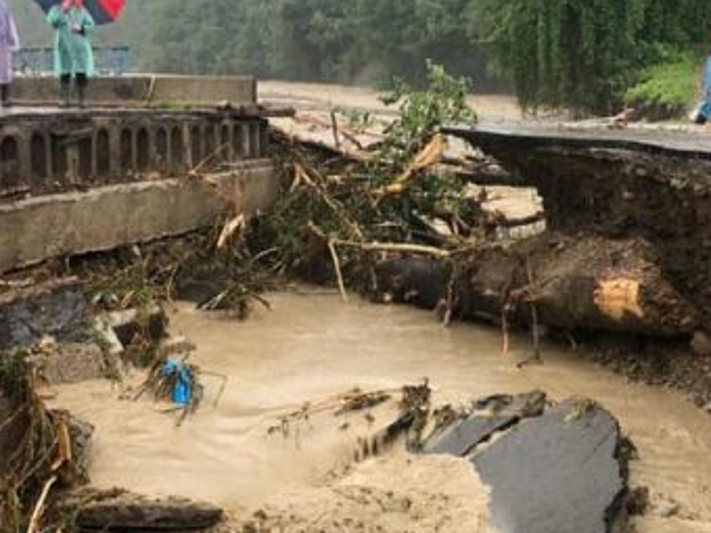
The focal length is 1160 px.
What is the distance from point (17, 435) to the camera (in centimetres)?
738

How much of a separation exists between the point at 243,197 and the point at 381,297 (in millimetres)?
2452

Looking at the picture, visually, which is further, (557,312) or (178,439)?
(557,312)

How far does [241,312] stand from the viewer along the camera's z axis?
1200 cm

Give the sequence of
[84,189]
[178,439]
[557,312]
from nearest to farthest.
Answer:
[178,439] → [557,312] → [84,189]

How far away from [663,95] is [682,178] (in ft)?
69.4

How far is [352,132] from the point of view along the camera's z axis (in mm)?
14636

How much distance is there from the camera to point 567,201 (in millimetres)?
11296

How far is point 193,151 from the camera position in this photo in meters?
13.9

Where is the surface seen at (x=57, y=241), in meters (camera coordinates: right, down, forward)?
(-2.80, -0.23, 11.26)

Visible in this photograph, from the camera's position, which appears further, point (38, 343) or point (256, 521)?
point (38, 343)

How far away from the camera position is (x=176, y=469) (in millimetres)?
7873

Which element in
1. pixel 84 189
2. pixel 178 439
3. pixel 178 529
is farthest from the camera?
pixel 84 189

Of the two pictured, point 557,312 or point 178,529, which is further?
point 557,312

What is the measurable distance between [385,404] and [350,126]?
22.4 ft

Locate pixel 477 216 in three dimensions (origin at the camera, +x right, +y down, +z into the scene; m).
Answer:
(1.39, -0.57, 13.08)

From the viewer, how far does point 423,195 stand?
13130mm

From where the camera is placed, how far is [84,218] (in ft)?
38.1

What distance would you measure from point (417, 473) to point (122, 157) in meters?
6.73

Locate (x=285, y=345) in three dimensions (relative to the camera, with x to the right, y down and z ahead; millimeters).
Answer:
(-653, 756, 11075)

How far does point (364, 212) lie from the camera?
13.3m

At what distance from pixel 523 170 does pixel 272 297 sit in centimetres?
307

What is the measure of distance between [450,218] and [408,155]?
0.93 meters
